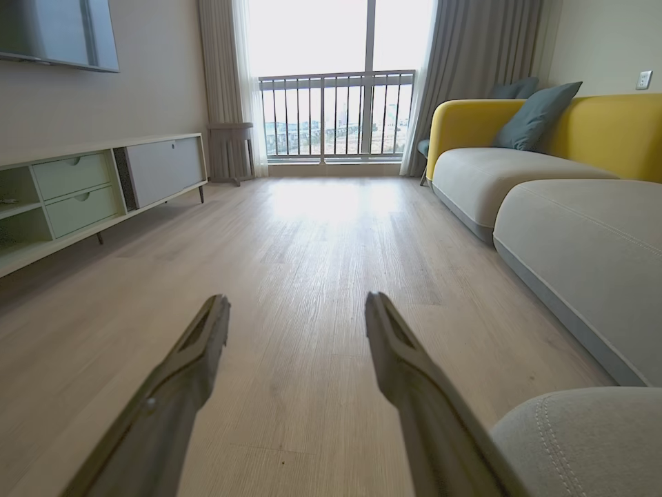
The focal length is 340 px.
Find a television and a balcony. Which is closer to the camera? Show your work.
Television: pixel (44, 32), depth ≈ 155.1 cm
Balcony: pixel (317, 112), depth ≈ 365.0 cm
Depths: 155.1 < 365.0
Closer: television
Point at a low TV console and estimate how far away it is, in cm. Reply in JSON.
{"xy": [60, 194], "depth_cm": 139.6}
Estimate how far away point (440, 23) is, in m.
2.999
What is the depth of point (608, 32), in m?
2.030
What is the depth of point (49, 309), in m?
1.234
